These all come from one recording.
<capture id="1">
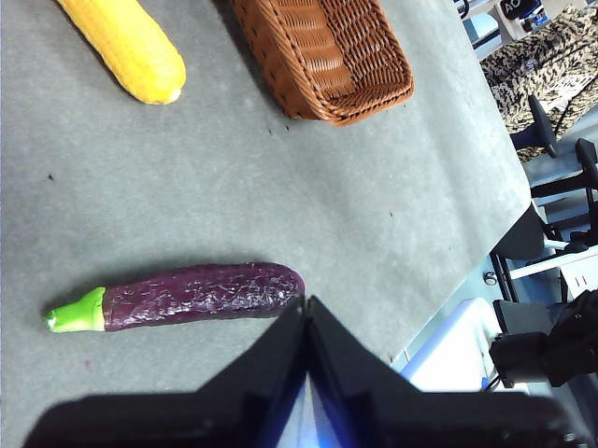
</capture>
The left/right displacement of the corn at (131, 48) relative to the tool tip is 4.4 inches to the left.
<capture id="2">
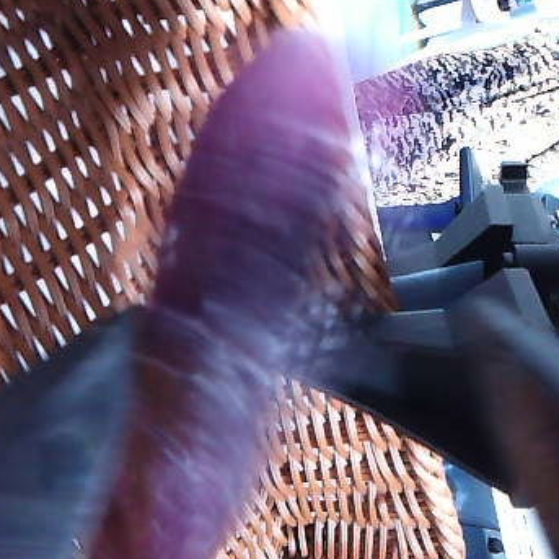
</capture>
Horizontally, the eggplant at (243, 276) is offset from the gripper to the left.
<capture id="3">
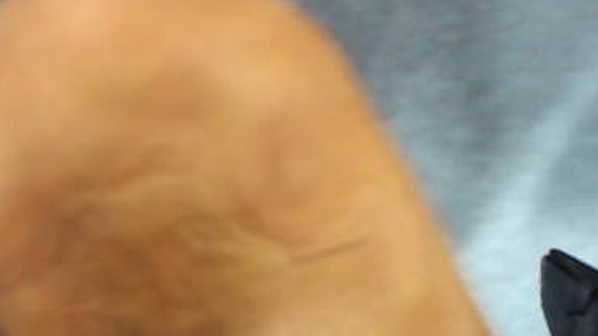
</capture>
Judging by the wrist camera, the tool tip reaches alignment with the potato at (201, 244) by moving up.
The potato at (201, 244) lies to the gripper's left.
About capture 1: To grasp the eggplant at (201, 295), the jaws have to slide left.
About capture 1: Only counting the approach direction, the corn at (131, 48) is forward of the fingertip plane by 7.2 inches.
